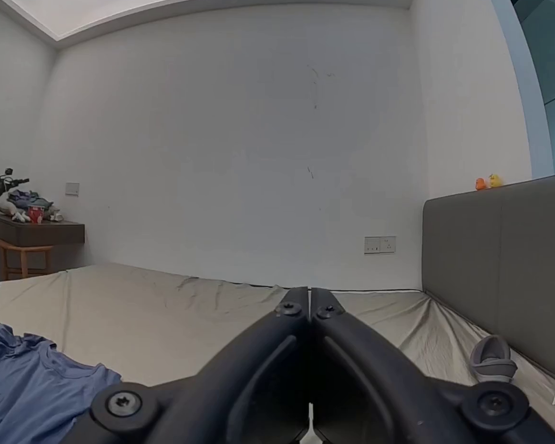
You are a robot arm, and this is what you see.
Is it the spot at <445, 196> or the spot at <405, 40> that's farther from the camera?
the spot at <405, 40>
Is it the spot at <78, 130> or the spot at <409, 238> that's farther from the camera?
the spot at <78, 130>
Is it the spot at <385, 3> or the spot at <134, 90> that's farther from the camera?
the spot at <134, 90>
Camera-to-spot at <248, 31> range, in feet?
5.2 ft
